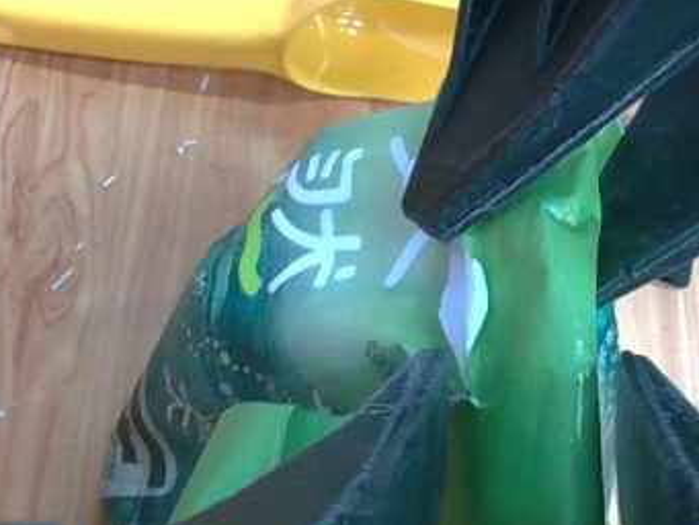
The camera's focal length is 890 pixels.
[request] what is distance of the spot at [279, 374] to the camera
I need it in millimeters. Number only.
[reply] 182
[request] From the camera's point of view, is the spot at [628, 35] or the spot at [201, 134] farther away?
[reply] spot at [201, 134]
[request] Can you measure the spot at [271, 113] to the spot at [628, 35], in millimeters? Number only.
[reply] 251
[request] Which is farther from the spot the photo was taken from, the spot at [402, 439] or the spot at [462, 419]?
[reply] spot at [462, 419]
